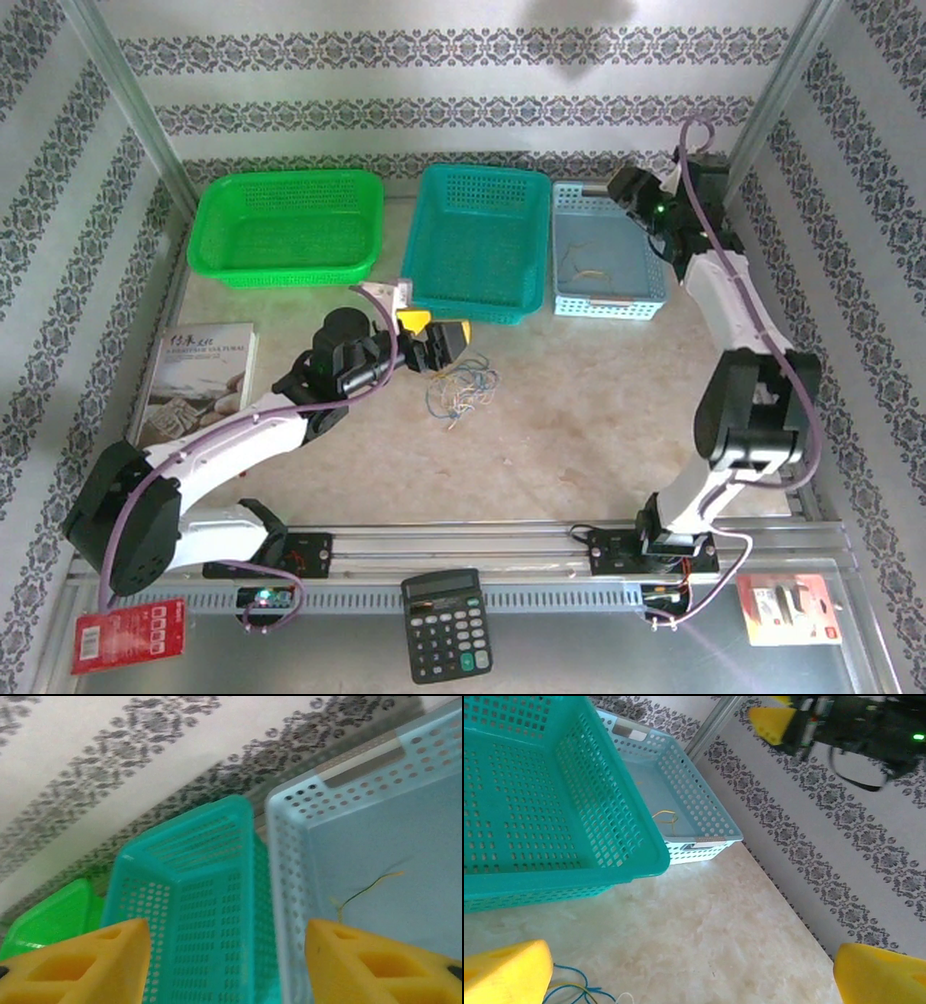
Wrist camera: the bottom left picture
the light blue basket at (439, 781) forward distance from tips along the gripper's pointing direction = 8.9 in
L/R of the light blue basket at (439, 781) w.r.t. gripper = right
